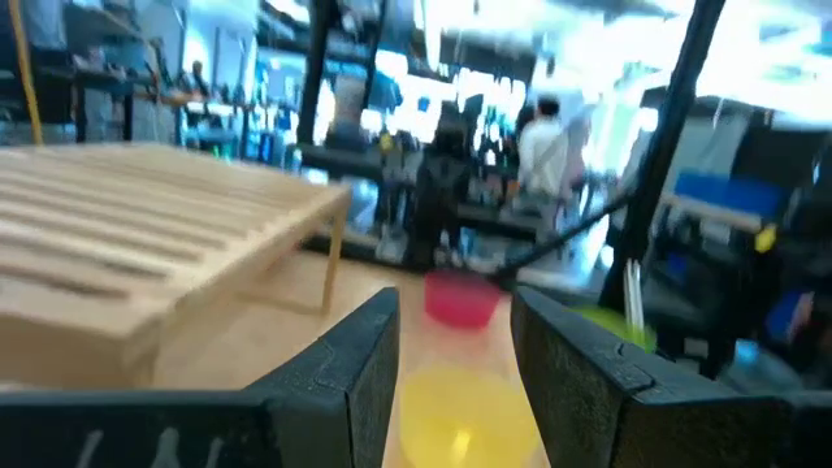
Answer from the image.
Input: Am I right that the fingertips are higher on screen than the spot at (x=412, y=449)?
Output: yes
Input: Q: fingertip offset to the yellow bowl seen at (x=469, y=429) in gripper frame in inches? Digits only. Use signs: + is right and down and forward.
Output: [+1.4, +9.5, +8.1]
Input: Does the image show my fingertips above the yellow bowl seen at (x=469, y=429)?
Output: yes
